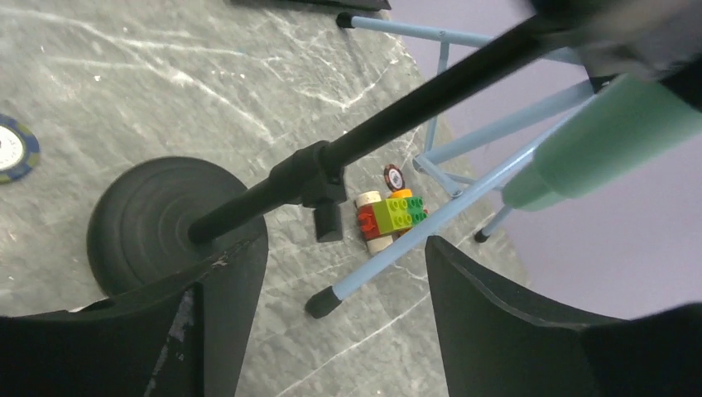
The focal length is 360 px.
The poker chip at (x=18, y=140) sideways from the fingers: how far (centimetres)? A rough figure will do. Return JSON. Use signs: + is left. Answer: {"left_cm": 18}
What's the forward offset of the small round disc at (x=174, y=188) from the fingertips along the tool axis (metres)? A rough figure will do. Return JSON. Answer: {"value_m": 0.08}
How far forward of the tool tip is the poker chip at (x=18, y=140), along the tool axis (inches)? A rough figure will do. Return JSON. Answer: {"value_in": 3}
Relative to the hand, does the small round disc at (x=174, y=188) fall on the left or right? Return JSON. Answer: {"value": "left"}
